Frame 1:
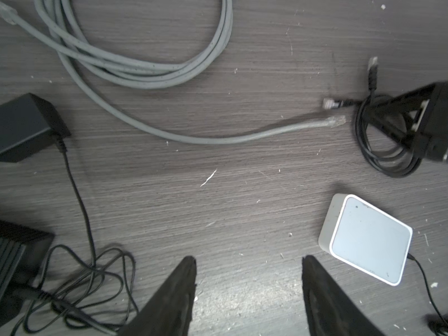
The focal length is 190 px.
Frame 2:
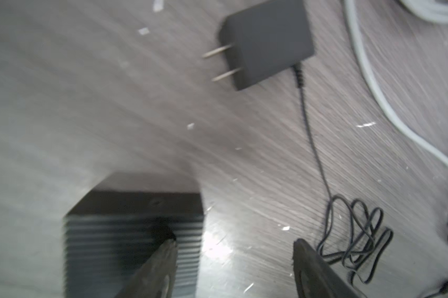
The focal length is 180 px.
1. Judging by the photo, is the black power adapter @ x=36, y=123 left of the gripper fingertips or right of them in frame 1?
Left
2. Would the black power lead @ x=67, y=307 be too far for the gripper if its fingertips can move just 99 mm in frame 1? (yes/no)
Yes
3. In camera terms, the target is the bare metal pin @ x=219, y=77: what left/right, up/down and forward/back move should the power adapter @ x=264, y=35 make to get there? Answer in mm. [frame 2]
Left: 26 mm; down: 15 mm; forward: 18 mm
